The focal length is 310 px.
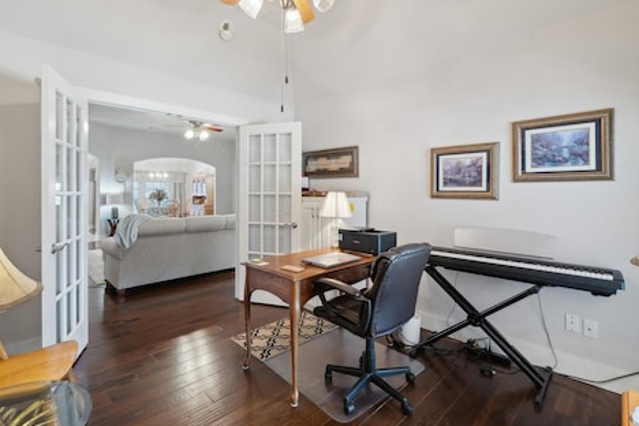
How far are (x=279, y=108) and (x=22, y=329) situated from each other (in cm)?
333

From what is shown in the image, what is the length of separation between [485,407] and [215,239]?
379 centimetres

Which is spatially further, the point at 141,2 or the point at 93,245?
the point at 93,245

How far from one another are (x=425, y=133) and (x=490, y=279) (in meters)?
1.38

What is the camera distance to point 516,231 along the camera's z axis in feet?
7.85

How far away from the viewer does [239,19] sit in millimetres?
2861

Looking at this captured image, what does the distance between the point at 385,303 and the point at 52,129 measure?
2343mm

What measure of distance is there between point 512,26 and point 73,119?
11.2ft

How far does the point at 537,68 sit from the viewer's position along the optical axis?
228cm

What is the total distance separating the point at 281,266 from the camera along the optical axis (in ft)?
7.10

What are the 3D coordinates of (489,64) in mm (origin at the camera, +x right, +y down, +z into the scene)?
(1384, -1219, 2490)

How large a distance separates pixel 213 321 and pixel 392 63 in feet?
10.1

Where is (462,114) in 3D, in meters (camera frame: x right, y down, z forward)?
(1.23, -0.87, 2.67)

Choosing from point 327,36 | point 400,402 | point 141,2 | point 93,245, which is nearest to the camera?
point 400,402

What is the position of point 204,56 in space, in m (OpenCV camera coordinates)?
(-1.19, -1.62, 3.07)

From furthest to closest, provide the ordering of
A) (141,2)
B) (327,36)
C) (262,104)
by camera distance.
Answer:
(262,104) → (327,36) → (141,2)

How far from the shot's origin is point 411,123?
298cm

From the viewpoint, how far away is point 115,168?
6715 millimetres

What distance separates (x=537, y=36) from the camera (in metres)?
2.26

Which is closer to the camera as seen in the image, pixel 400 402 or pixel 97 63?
pixel 400 402

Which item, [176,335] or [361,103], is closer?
[176,335]

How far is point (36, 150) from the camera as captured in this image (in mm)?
2357

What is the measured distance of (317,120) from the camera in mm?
3840
